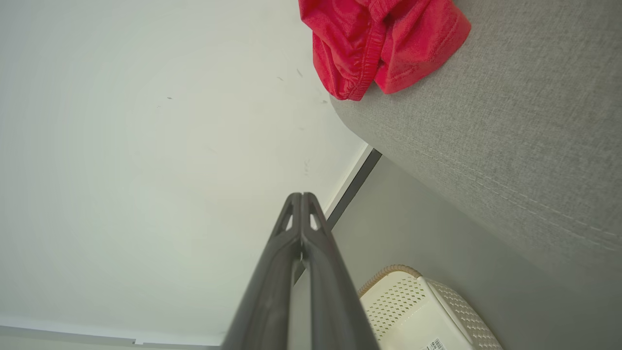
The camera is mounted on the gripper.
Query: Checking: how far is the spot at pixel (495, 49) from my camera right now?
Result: around 6.0 in
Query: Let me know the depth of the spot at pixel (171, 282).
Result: around 31.3 in
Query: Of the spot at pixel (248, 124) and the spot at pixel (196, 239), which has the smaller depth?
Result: the spot at pixel (248, 124)
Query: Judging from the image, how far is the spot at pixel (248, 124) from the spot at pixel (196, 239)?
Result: around 15.7 in
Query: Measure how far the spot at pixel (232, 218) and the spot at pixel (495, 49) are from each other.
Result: around 27.3 in
